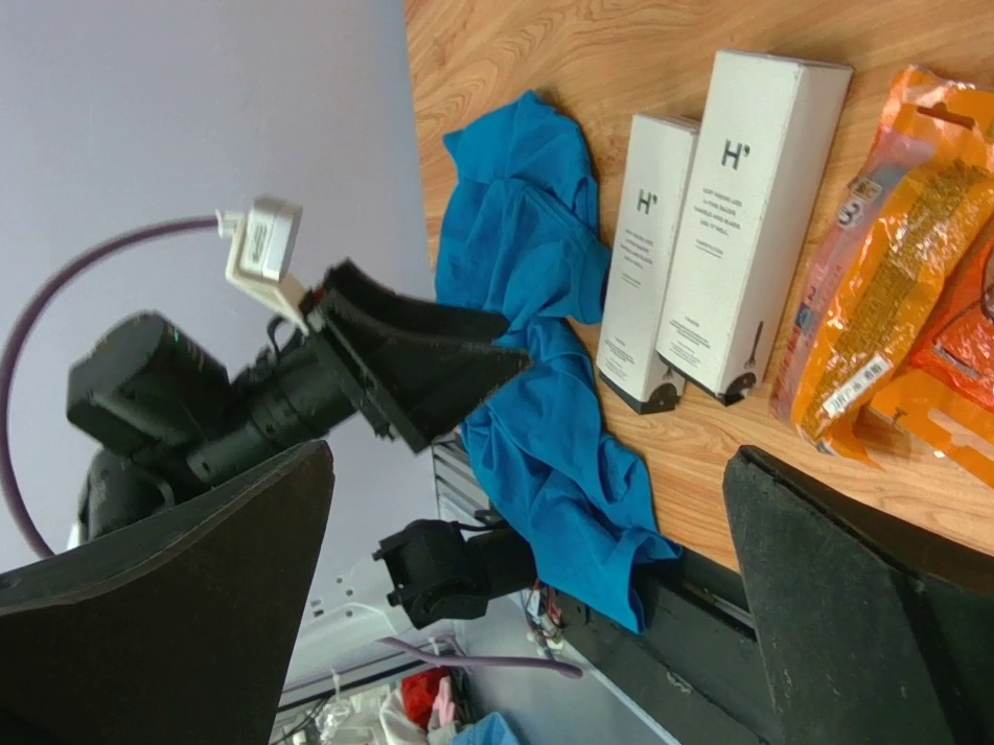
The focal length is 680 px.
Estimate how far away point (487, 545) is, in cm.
62.9
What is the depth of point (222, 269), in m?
0.789
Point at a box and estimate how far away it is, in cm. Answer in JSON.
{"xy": [773, 95], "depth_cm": 29.9}
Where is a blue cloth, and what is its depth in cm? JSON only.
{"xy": [523, 254], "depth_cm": 56.0}
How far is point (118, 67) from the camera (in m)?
0.719
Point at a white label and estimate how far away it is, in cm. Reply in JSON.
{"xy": [876, 367], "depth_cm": 28.0}
